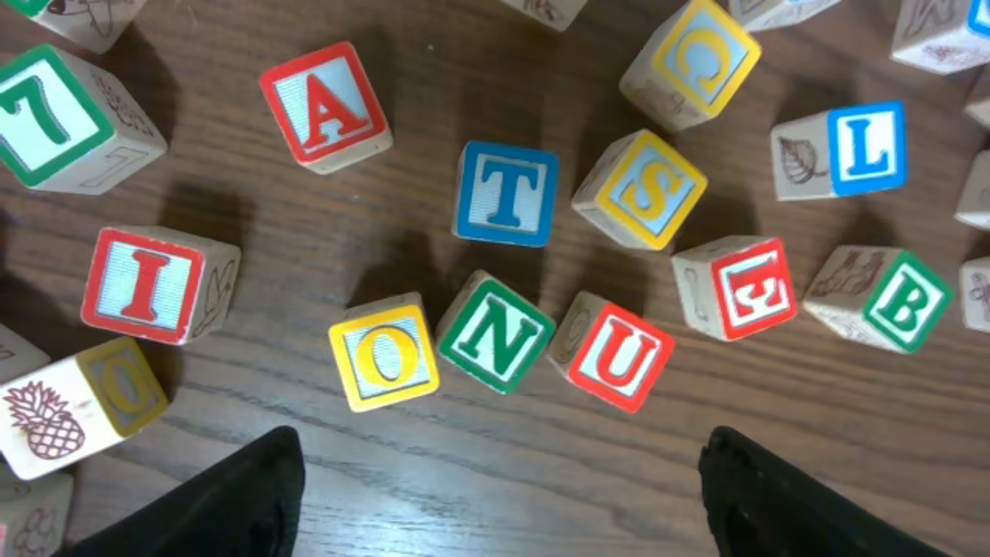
(1) Should I advise someone starting from the pineapple-picture cube at x=78, y=404 to search to the left in the image for the yellow-faced cube at x=379, y=339?
Solution: no
(2) If the photo were cut vertically halfway between the pineapple-picture cube at x=78, y=404 and the yellow-faced cube at x=379, y=339, would the pineapple-picture cube at x=78, y=404 be on the left or right piece?
Solution: left
